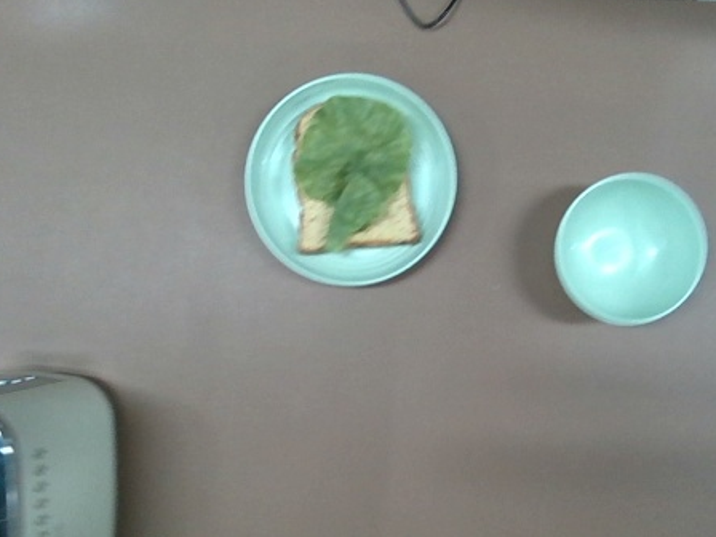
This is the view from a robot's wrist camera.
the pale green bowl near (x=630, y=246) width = 13.6 cm
